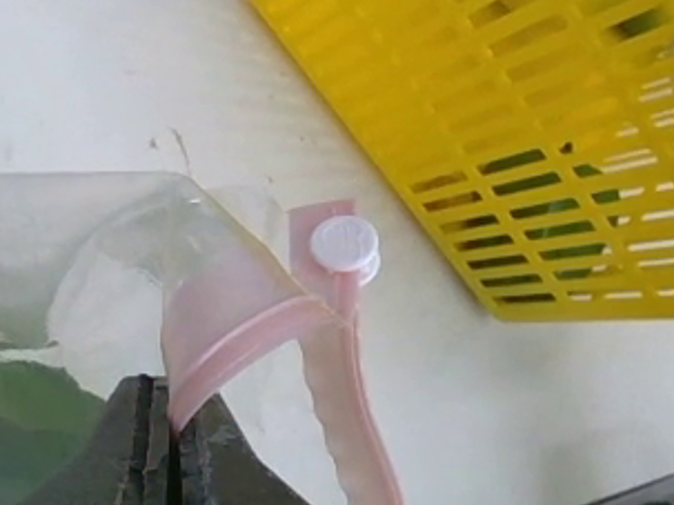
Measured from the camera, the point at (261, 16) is 51.1 cm away.
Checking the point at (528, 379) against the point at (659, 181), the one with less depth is the point at (659, 181).
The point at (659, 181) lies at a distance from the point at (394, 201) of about 15.5 cm.
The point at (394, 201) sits 56.4 cm from the camera.
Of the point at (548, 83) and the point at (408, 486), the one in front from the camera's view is the point at (548, 83).
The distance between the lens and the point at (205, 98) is 48.8 cm.
